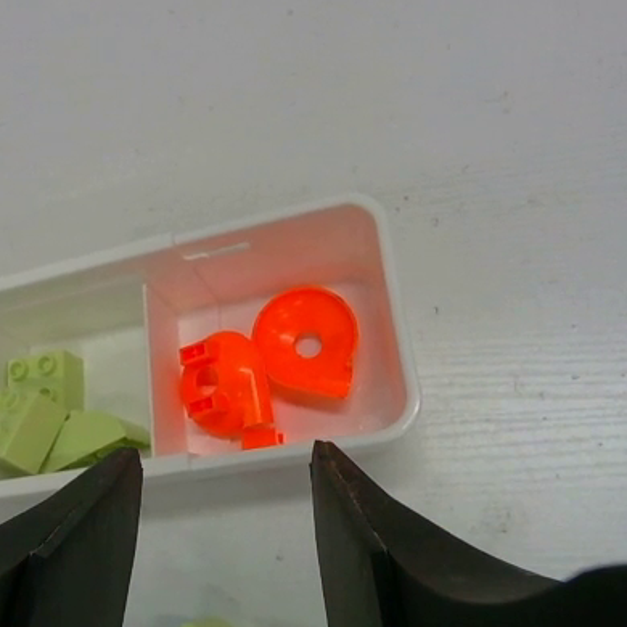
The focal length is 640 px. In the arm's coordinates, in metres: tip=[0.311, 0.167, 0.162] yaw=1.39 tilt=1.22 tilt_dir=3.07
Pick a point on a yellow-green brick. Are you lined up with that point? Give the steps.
Yellow-green brick: at (13, 434)
Where the gripper would land if lowered vertically: (332, 520)
Error right in the image ≈ -0.121 m
Error up in the image ≈ 0.033 m
Image right, in the arm's axes = (cos(yaw), sin(yaw)) = (cos(1.39), sin(1.39)) = (0.180, 0.984)
Image up, in the arm's axes = (-sin(yaw), cos(yaw)) = (-0.984, 0.180)
Move = error right × image right + error up × image up = -0.121 × (0.180, 0.984) + 0.033 × (-0.984, 0.180) = (-0.054, -0.113) m
New position = tip + move = (0.311, 0.167) + (-0.054, -0.113) = (0.257, 0.054) m
Length of the move = √((-0.054)² + (-0.113)²) = 0.125 m
Lined up (within 0.02 m)? 0.125 ≥ 0.02, so no
